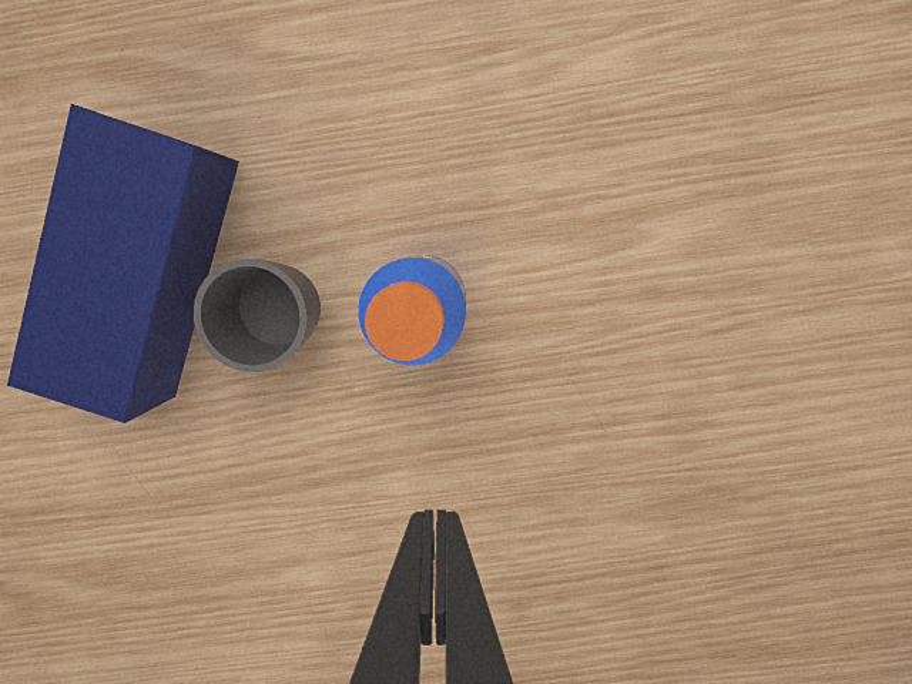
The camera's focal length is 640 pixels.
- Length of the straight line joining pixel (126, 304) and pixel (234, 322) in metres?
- about 0.060 m
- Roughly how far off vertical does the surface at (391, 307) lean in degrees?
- about 90 deg
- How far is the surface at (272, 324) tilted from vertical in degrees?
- about 90 deg
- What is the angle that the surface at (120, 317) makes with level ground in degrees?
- about 0 deg
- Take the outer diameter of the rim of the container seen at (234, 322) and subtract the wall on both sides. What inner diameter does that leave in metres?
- about 0.050 m
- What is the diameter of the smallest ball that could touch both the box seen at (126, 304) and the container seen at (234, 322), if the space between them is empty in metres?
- about 0.014 m
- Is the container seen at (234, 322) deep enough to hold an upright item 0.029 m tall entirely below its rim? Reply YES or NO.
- YES
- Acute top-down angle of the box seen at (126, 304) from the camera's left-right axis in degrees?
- about 72 deg
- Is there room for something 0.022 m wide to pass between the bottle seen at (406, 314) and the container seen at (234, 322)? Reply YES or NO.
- YES
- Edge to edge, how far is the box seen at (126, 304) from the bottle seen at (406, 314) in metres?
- about 0.096 m
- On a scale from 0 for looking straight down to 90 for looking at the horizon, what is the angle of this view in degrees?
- about 9 deg
